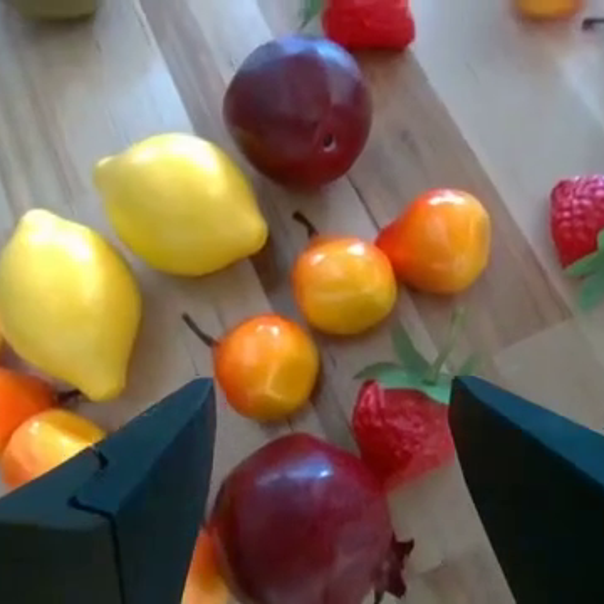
Input: In a Cartesian frame with y pointing up over the image, would subtracting the y of the strawberry at pixel (x=403, y=425) from the y of the red pomegranate at pixel (x=302, y=527) give a negative or positive number?
Output: negative
Input: When the red pomegranate at pixel (x=302, y=527) and the strawberry at pixel (x=403, y=425) are slid together sideways, which edge of the red pomegranate at pixel (x=302, y=527) makes contact, left or right?
Output: right
Input: Facing the camera, which way do I nudge the strawberry at pixel (x=403, y=425) so it gets nearer the red pomegranate at pixel (x=302, y=527), my left or right?
Output: right
